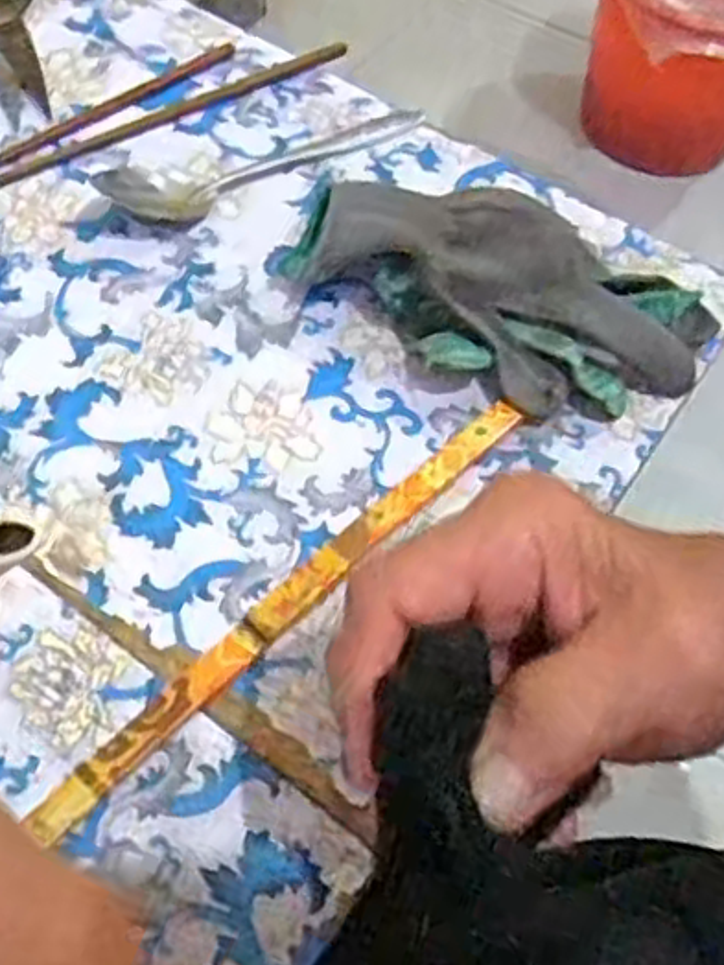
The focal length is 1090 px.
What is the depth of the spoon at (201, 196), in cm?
51.6
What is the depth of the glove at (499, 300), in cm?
45.9
